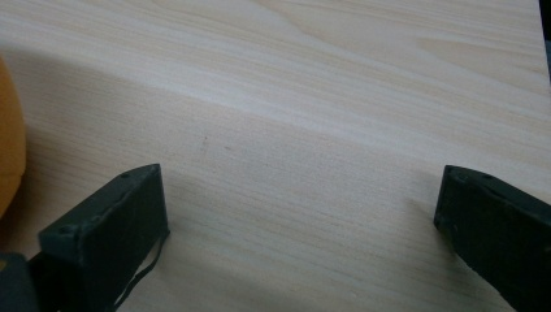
The range offset of the point at 280,34 beyond the point at 198,234 is 4 cm.
Taking depth into account, the point at 198,234 and the point at 363,165 are 6 cm apart.
The estimated depth of the point at 169,268 from the camera is 9 cm.
Weighing the point at 516,33 against the point at 363,165 for camera distance, the nearer is the point at 363,165.
In the real scene, the point at 296,85 and the point at 516,33 are separated by 11 cm, point to point.
The camera is separated from the point at 248,65 by 13 cm.
From where the picture was taken, the point at 296,85 is about 12 cm away.
